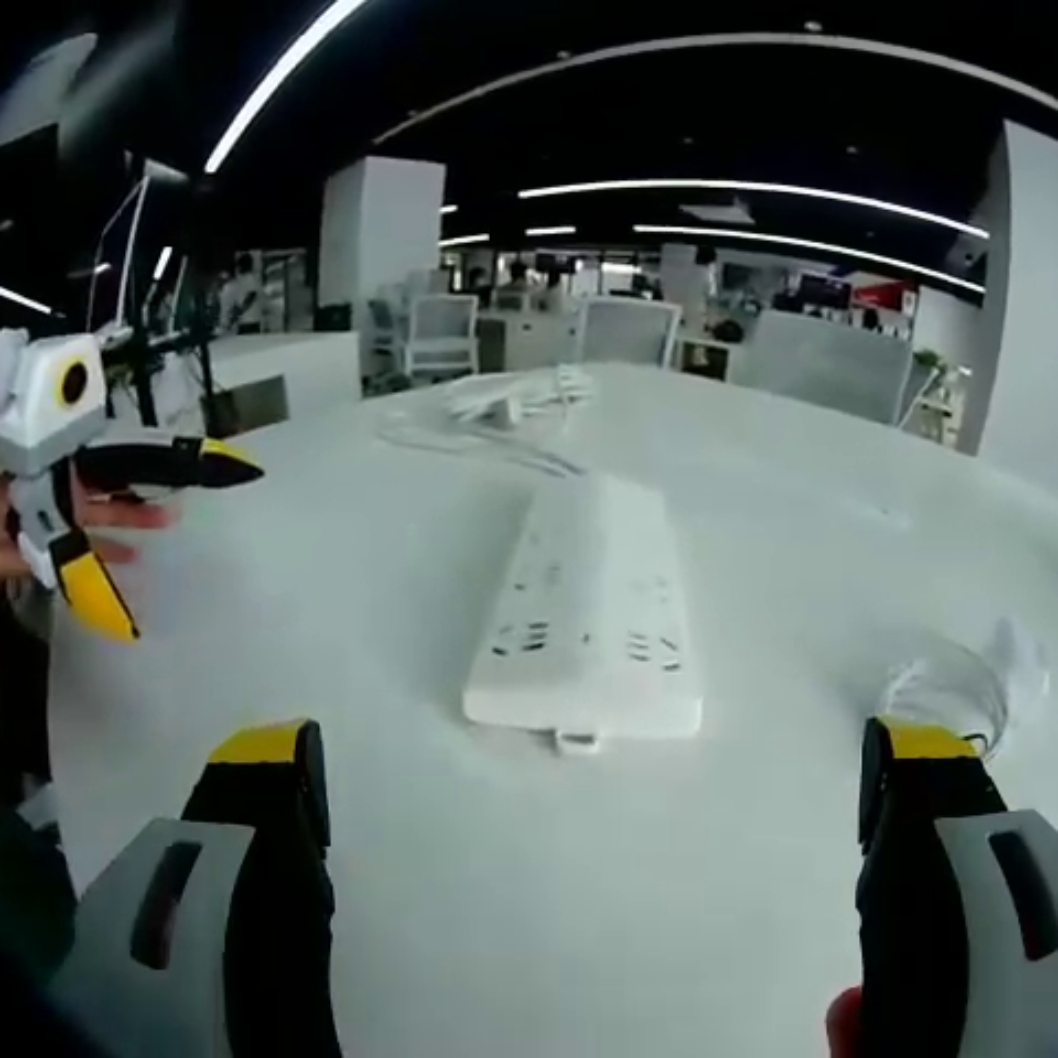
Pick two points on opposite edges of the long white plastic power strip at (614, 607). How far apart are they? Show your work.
Real size ≈ 8.8 cm
Endpoints: (492, 607), (686, 607)
Size in pixels = 686 - 492 = 194 px
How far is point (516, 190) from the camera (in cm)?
422.2
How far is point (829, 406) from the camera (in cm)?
109.0
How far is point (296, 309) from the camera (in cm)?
405.6
